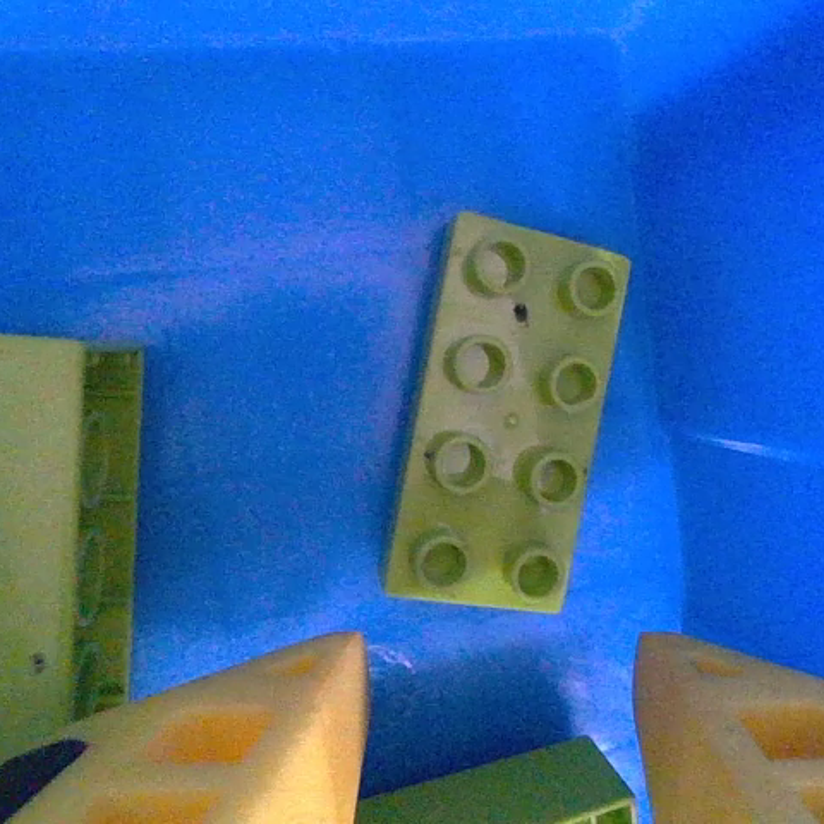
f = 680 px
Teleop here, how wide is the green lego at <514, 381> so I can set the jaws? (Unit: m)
0.031 metres
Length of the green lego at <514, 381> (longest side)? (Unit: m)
0.062 metres
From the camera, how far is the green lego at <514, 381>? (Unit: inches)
4.4 inches
